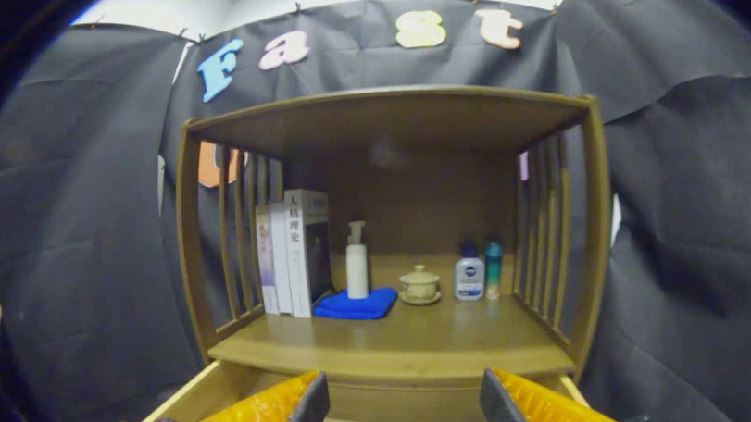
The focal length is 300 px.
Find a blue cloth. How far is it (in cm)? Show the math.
Pixel: (338, 305)
Edge pixels: (314, 309), (394, 302)
Apparent size = √((394 - 314)² + (309 - 302)²) = 80 px
Actual size ≈ 16.2 cm
Distance from the camera = focal length × actual size / apparent size = 300 × 16.2 / 80 = 60.8 cm
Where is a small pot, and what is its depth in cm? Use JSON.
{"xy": [420, 282], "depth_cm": 60.7}
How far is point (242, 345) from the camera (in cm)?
39.1
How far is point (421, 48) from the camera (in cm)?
96.3
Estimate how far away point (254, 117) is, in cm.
34.1
